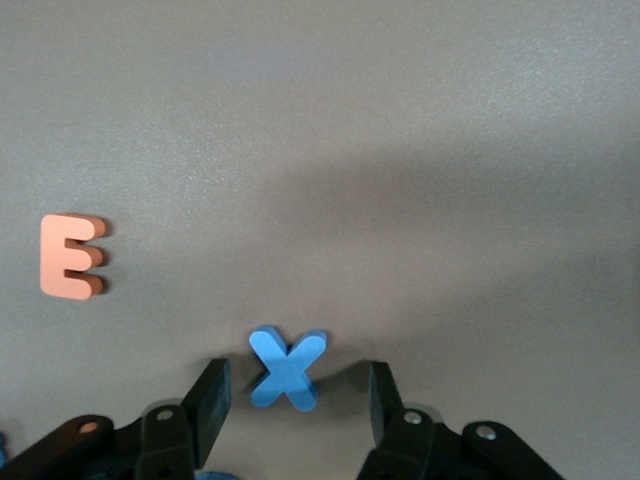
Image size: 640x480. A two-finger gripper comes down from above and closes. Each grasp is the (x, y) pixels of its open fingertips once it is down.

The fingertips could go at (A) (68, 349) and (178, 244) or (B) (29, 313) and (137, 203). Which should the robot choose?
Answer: B

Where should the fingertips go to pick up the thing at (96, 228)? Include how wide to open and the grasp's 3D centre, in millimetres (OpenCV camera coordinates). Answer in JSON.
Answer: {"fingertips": [[21, 247], [132, 261]], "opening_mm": 44, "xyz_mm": [-95, 4, 149]}

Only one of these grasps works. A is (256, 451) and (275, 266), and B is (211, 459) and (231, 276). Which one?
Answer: A

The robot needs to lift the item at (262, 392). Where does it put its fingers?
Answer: [[272, 436], [303, 288]]

